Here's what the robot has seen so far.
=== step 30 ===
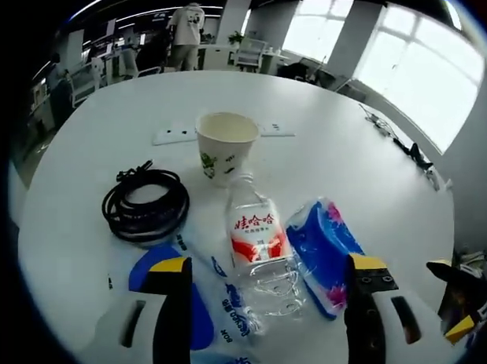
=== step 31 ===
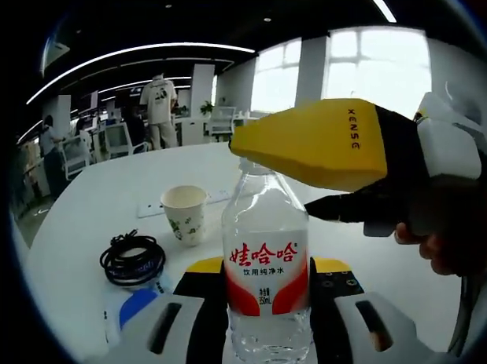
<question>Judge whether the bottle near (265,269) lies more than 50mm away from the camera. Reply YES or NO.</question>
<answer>YES.</answer>
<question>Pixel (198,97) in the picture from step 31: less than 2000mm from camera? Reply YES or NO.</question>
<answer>NO.</answer>
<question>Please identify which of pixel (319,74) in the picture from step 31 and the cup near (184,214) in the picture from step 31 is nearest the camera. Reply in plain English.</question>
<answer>The cup near (184,214) in the picture from step 31 is closer.</answer>
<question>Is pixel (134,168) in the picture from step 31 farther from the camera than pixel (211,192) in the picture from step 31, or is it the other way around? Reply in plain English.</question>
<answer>The farther one is pixel (134,168) in the picture from step 31.</answer>
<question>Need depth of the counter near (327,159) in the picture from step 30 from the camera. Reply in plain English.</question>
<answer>About 314mm from the camera.</answer>
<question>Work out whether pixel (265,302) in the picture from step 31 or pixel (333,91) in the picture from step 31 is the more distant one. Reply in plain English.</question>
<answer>The farther one is pixel (333,91) in the picture from step 31.</answer>
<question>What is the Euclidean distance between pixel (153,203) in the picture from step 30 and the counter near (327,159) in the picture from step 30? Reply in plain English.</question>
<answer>Close to 318mm.</answer>
